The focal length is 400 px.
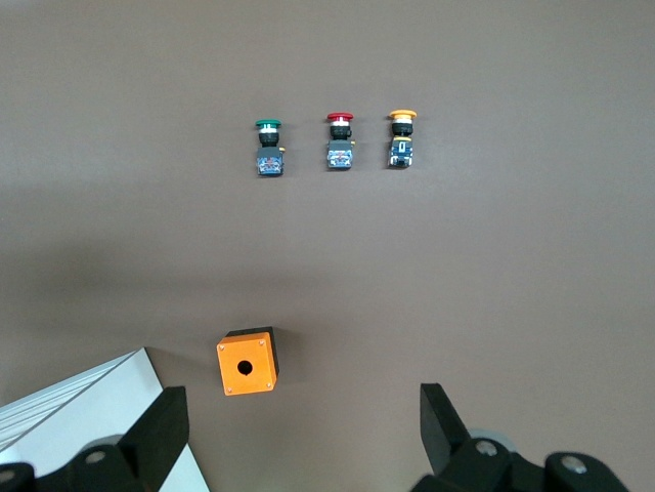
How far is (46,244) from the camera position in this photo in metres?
0.621

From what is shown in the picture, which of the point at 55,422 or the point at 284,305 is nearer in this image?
the point at 55,422

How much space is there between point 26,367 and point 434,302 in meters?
0.669

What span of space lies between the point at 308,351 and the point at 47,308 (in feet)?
1.398

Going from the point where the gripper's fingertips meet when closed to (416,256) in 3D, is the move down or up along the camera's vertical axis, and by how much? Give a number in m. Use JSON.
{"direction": "up", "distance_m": 0.046}

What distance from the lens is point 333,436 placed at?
0.643 meters

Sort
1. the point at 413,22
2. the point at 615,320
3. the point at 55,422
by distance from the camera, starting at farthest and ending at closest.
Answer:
the point at 615,320, the point at 413,22, the point at 55,422

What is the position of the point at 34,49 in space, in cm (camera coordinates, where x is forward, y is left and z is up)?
(59.1, 44.4, 29.7)

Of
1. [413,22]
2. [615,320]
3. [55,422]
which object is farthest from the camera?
[615,320]

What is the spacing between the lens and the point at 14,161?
609mm

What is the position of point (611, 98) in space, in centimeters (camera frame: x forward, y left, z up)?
(57.7, -41.5, 21.9)

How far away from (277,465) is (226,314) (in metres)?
0.268

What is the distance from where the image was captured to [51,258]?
623 mm

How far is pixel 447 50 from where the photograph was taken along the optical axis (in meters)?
0.576

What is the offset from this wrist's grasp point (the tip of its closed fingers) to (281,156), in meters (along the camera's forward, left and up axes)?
(0.413, 0.059, 0.193)

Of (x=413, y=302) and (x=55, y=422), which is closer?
(x=55, y=422)

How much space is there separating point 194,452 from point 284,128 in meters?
0.543

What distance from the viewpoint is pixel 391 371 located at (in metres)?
0.629

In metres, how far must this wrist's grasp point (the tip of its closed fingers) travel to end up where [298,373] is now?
0.491

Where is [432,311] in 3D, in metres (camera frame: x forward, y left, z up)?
(0.617, -0.160, -0.099)

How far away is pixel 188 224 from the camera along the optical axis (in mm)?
613

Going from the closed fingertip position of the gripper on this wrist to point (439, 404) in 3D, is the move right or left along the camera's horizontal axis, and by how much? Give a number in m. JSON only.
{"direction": "right", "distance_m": 0.047}

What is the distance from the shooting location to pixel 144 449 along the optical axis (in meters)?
0.116

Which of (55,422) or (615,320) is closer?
(55,422)

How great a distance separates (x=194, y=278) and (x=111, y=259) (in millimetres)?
137

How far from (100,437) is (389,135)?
548mm

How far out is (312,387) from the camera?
25.00 inches
